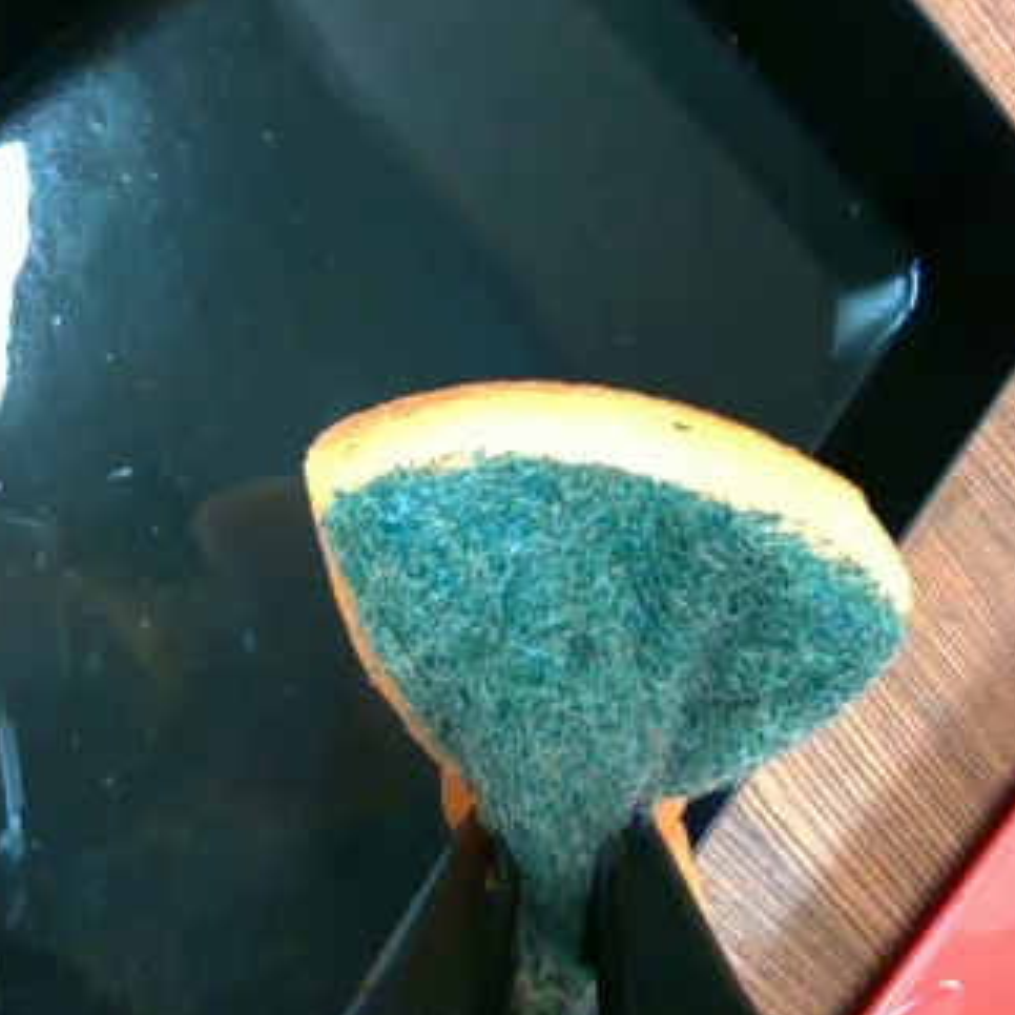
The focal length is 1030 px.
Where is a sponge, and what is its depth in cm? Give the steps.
Position in the image: (609, 632)
Opposite edges: (430, 752), (902, 567)
Size in the image = sqrt((902 - 430)^2 + (752 - 567)^2) = 507 px
Actual size: about 4.1 cm
Distance from the camera = focal length * actual size / size in the image = 1030 * 4.1 / 507 = 8.3 cm
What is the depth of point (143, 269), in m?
0.189
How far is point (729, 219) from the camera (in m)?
0.234
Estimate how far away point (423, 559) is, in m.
0.079
